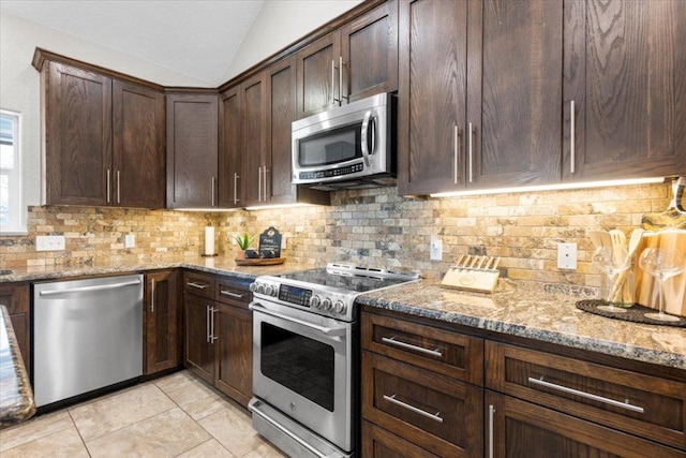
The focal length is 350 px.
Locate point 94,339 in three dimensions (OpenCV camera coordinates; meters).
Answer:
(-1.78, 0.79, 2.51)

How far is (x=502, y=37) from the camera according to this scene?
149 centimetres

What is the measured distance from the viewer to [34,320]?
7.45ft

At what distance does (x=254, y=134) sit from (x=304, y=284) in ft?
5.00

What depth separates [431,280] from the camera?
6.58 ft

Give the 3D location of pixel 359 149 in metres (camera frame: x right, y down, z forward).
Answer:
(0.09, -0.44, 1.94)

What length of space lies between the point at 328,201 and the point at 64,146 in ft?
6.60

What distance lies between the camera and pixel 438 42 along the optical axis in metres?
1.69

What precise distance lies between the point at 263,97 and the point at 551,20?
1976 mm

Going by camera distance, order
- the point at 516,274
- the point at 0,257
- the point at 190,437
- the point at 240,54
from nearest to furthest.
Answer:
the point at 516,274 → the point at 190,437 → the point at 0,257 → the point at 240,54

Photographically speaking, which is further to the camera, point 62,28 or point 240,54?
point 240,54

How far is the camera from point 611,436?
97cm

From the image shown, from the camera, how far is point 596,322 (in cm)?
115

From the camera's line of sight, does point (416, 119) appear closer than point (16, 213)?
Yes

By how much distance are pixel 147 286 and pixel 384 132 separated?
2187mm

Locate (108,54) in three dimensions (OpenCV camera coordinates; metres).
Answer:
(-2.06, -1.54, 3.08)

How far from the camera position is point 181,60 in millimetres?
3412

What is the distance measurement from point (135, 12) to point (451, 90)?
9.49ft

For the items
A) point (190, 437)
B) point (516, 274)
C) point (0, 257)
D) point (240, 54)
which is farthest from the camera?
point (240, 54)

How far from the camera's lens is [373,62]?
198 centimetres

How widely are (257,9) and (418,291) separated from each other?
3.10m

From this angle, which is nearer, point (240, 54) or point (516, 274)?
point (516, 274)

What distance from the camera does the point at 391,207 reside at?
2281 millimetres
